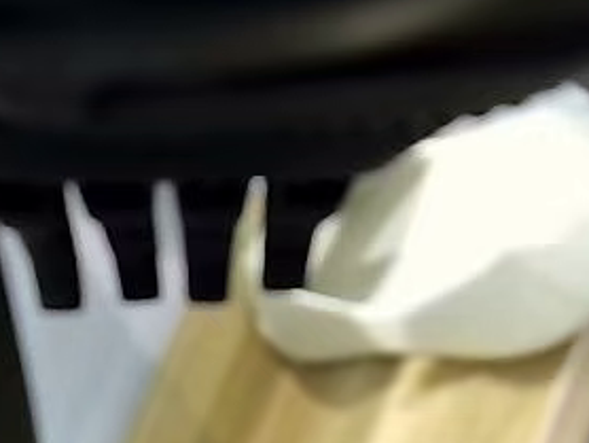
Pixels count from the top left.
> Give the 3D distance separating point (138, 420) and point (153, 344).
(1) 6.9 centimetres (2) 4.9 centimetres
1
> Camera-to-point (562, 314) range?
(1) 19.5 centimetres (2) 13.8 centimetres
1
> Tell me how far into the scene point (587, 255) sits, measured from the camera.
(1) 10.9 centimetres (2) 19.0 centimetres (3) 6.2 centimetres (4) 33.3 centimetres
2
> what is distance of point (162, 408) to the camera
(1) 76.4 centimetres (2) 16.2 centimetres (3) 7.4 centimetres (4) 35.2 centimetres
4
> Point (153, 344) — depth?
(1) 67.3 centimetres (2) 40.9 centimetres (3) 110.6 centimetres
2
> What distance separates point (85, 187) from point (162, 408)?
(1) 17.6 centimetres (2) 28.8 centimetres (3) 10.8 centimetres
2
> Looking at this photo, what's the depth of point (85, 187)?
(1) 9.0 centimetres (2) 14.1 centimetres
1
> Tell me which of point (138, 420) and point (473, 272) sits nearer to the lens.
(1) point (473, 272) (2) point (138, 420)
1
